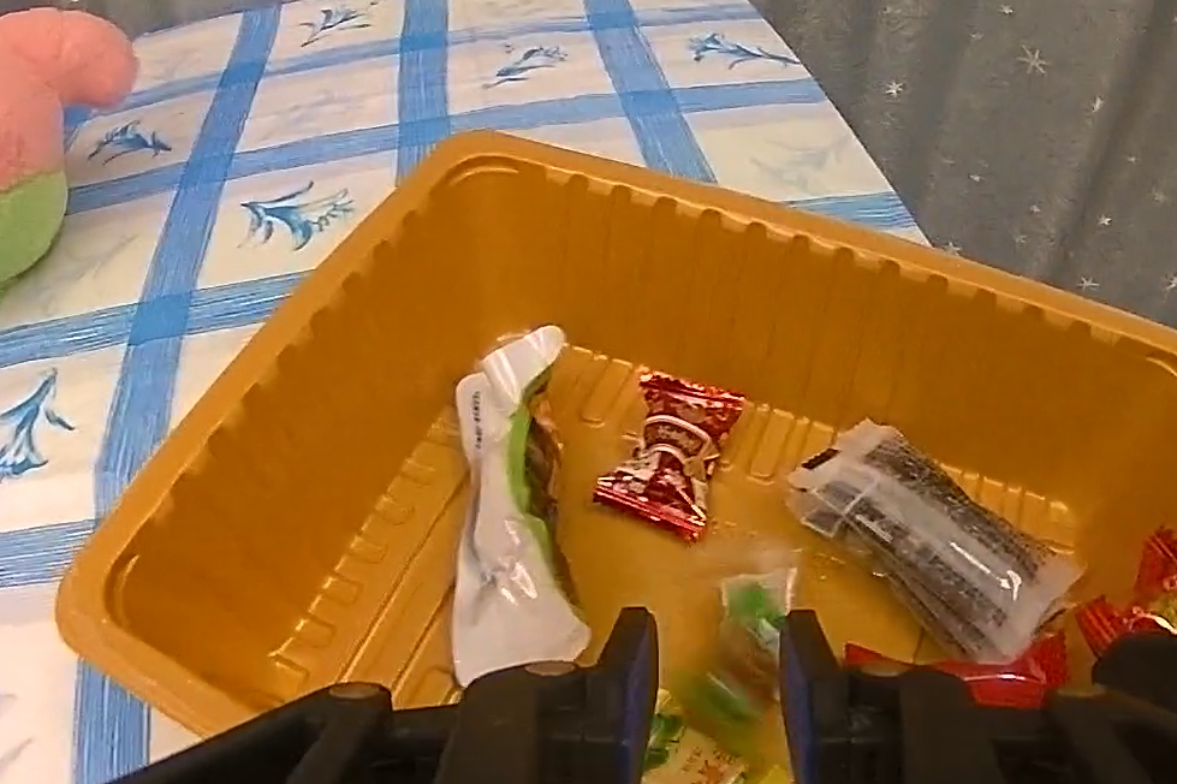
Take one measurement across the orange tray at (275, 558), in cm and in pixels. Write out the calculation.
Real size ≈ 14.5 cm
Edge pixels: (609, 161), (658, 620)
Apparent size = √((658 - 609)² + (620 - 161)²) = 462 px
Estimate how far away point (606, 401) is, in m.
0.303
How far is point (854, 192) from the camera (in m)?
0.396
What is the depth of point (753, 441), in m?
0.296
